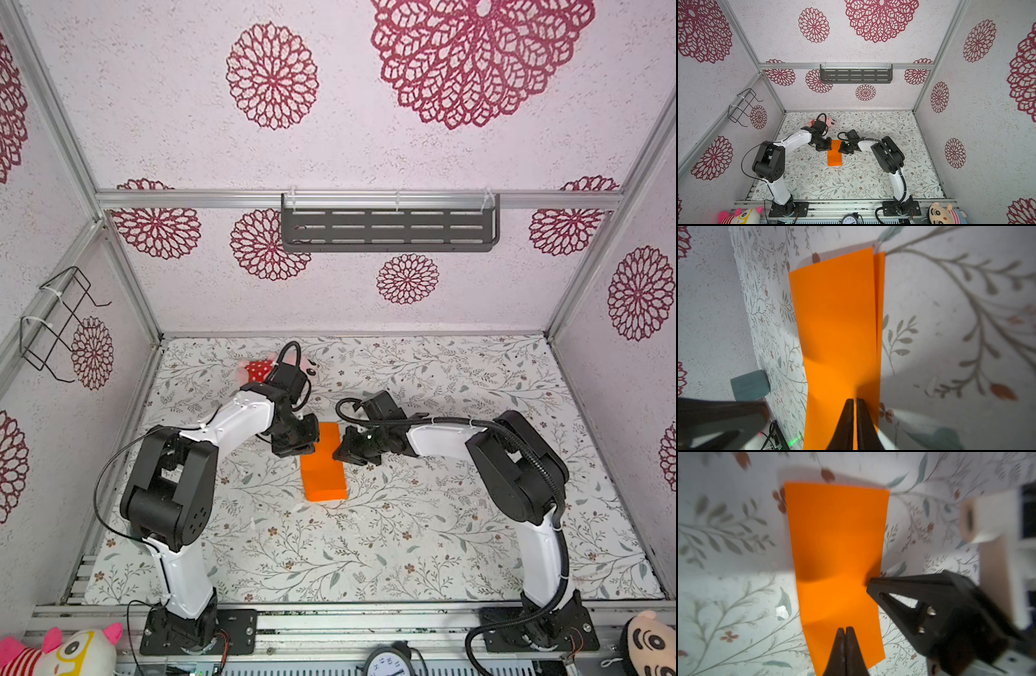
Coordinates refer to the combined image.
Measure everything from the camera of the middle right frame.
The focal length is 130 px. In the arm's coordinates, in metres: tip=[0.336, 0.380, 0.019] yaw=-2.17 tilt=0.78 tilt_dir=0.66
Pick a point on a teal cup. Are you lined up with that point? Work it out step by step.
Teal cup: at (749, 385)
Going straight down, the gripper lands at: (859, 402)
Offset right in the picture ≈ -0.353 m
Offset up in the picture ≈ -0.132 m (as if seen from straight overhead; perspective puts the point's pixel above the landing spot)
Picture right, in the arm's axes = (cos(yaw), sin(yaw)) = (cos(-2.17), sin(-2.17)) = (-0.564, -0.826)
Picture up, in the arm's axes = (-sin(yaw), cos(yaw)) = (0.826, -0.564)
Move = offset right · picture right + offset up · picture up = -0.353 · (-0.564, -0.826) + (-0.132) · (0.826, -0.564) = (0.090, 0.366) m
Target = tip + move = (0.336, 0.380) + (0.090, 0.366) = (0.426, 0.746) m
Distance to move = √(0.090² + 0.366²) = 0.377 m
Lined up (within 0.02 m)? 0.377 ≥ 0.02, so no
